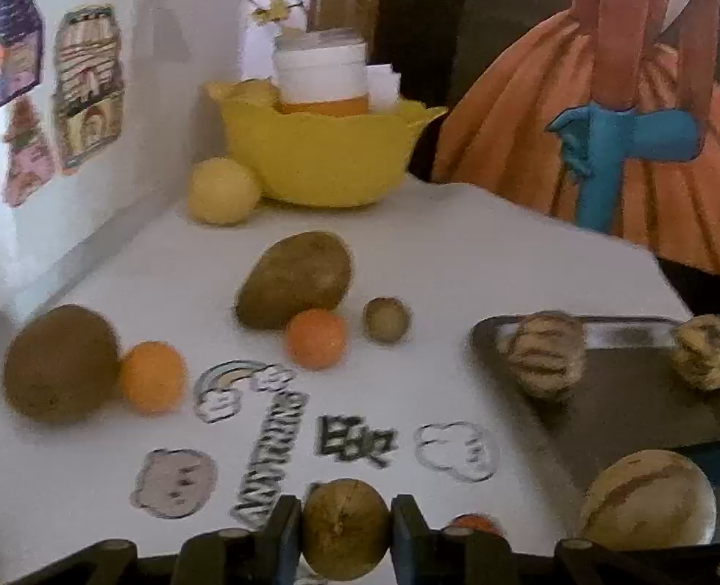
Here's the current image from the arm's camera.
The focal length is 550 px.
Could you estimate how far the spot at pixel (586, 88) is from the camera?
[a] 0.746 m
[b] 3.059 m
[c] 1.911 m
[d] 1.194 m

[a] 0.746 m

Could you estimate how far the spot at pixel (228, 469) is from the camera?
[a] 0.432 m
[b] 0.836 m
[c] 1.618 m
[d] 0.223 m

[d] 0.223 m

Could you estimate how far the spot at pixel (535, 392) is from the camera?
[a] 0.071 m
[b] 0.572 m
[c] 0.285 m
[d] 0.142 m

[c] 0.285 m

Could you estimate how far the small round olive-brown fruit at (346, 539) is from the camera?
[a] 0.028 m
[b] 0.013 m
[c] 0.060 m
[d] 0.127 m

[d] 0.127 m

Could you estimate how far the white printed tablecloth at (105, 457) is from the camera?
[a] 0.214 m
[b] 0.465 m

[a] 0.214 m

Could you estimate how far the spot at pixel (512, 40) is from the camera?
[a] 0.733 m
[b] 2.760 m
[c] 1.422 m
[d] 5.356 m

[a] 0.733 m

